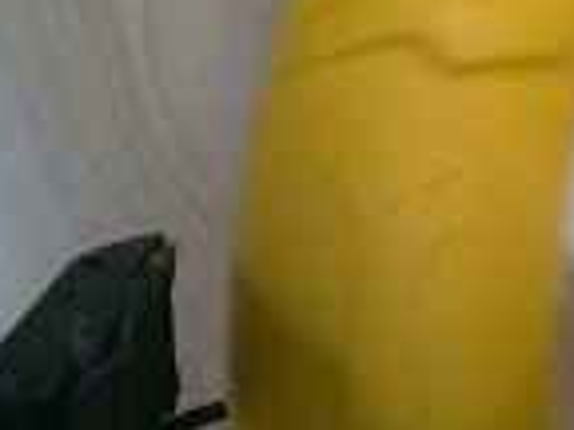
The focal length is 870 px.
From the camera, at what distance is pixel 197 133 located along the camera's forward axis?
139 mm

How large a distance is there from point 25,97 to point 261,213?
0.070m

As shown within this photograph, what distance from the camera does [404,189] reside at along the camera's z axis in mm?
94

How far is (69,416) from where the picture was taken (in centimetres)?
6.9

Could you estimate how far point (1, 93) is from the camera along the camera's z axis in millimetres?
144

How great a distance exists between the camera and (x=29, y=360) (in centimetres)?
7.3

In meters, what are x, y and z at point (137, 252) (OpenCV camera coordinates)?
(-0.016, 0.004, 0.095)

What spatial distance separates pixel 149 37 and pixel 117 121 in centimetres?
1.4

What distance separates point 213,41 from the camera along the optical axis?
13.9 centimetres

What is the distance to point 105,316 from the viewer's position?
0.080 meters

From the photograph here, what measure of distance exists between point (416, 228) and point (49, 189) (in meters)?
0.071

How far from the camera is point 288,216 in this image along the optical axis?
10.0cm

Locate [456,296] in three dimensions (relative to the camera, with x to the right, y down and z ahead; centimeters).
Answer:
(1.9, 0.9, 9.4)

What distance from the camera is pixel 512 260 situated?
0.096 meters

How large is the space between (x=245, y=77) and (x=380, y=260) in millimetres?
54

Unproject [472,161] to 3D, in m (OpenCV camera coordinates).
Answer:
(0.021, -0.006, 0.095)
